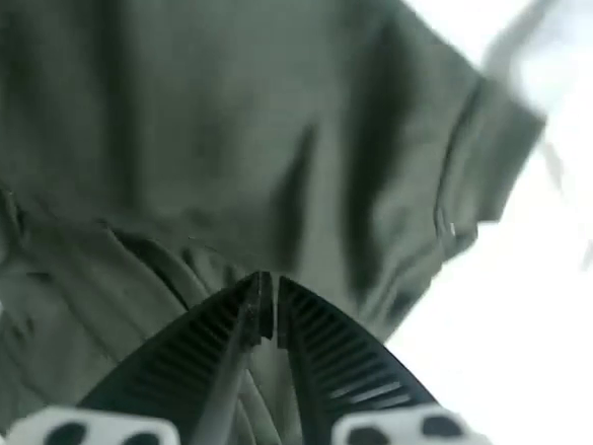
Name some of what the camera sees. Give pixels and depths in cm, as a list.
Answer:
- dark green shirt [196, 113]: 17.0 cm

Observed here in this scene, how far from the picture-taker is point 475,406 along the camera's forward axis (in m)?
0.207

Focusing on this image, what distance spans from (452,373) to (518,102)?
0.389 ft

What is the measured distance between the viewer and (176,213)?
0.548ft

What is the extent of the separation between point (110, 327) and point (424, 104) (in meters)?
0.148

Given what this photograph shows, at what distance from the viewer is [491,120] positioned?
0.648 feet

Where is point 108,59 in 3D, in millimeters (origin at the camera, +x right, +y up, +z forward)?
(-65, 56, 157)

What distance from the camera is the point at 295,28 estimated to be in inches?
6.94

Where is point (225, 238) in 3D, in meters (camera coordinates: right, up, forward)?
(-0.027, -0.006, 0.173)

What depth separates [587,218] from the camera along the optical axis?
0.685 feet

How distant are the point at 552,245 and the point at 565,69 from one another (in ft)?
0.248

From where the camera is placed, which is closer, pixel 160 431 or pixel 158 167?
pixel 160 431

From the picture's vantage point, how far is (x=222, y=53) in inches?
6.68

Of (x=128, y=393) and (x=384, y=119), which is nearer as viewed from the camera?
(x=128, y=393)

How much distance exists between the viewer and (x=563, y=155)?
0.201 m

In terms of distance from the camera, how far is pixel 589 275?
0.703 ft

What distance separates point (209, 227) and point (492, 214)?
4.76 inches

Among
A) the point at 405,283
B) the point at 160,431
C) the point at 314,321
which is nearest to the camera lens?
the point at 160,431
